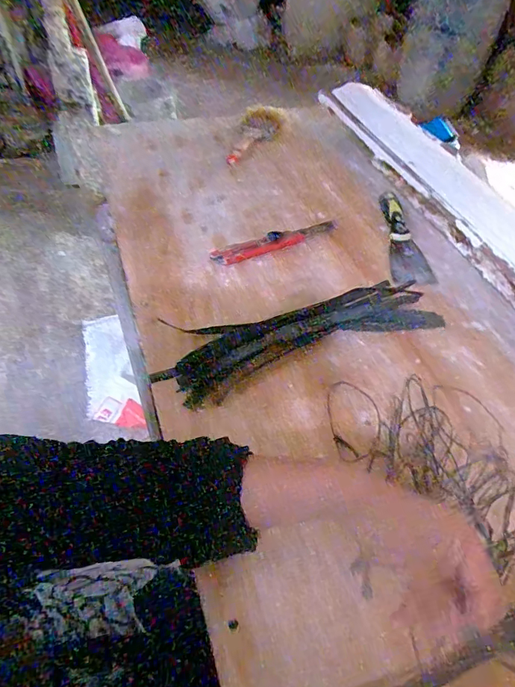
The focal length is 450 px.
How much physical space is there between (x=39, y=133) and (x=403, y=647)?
232.4 centimetres

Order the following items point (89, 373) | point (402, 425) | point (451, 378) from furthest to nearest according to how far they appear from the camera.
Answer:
point (89, 373) > point (451, 378) > point (402, 425)

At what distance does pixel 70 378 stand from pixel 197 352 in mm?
1028

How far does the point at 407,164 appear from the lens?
2.280 feet

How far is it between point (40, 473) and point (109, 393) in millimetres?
1001

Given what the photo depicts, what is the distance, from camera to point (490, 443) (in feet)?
1.48

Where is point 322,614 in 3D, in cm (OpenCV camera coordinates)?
(5.0, 21.0, 35.0)

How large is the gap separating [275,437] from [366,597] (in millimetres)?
155

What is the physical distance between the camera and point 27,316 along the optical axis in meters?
1.63

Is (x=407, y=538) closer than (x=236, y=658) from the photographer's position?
No

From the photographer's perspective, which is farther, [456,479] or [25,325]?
[25,325]

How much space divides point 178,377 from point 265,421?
0.336 ft

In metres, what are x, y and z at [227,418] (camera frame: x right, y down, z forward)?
(-0.031, 0.076, 0.459)

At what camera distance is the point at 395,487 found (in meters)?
0.41

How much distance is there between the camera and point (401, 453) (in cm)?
43.3

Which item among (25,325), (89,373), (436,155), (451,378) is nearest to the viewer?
(451,378)

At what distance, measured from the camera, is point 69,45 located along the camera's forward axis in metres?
1.53

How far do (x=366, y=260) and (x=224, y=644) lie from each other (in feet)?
1.63

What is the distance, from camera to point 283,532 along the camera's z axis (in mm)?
381

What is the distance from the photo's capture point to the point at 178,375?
0.48 m

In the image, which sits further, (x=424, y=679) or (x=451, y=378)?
(x=451, y=378)

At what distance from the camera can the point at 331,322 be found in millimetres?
539

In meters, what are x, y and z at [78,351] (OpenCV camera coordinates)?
(-0.602, 0.026, 1.527)
